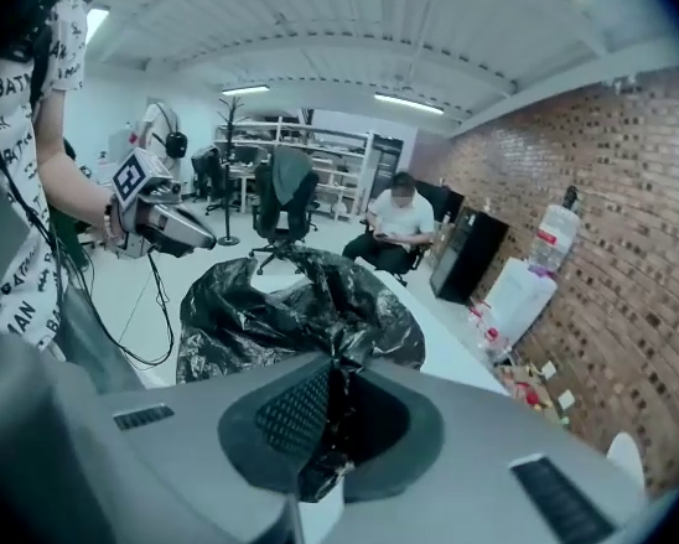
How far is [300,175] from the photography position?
1326 mm

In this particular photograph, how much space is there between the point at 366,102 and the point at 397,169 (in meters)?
1.812

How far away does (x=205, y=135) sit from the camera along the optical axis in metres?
3.281

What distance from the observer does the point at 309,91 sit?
2972mm

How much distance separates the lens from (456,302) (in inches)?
76.61

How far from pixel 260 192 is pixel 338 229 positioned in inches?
83.58

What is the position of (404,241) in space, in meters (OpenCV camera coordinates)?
(0.523, -0.247, 1.444)

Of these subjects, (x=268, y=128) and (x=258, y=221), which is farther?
(x=268, y=128)

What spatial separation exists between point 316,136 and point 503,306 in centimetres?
453.5

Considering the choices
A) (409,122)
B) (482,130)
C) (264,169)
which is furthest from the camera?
(409,122)

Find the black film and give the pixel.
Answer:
(284, 309)

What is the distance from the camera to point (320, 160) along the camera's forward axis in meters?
3.462

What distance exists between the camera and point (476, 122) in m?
2.148

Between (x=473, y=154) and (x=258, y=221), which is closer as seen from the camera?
(x=258, y=221)

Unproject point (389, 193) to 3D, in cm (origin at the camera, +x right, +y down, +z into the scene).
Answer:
(40.8, -63.0, 141.3)

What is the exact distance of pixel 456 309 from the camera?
1883 mm

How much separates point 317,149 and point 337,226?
1.727 meters

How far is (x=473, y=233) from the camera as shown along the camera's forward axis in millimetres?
1577
